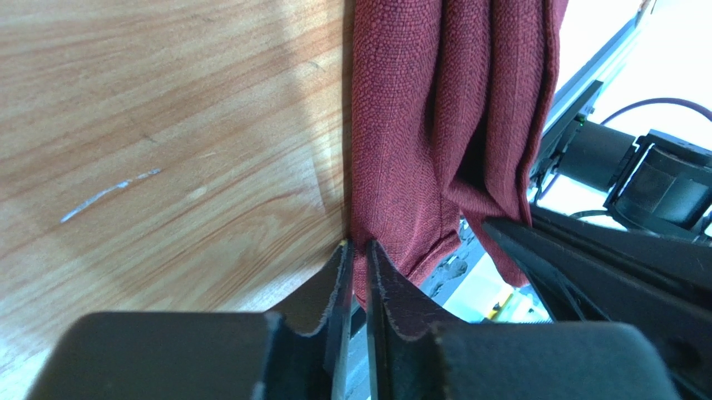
Along the approach direction, how far is the cloth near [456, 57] past the fingertips? Tell me briefly.
=> About 2.3 centimetres.
If you want to line up with the cloth, is it a left or a right move? Tell me briefly.
=> Pretty sure it's right.
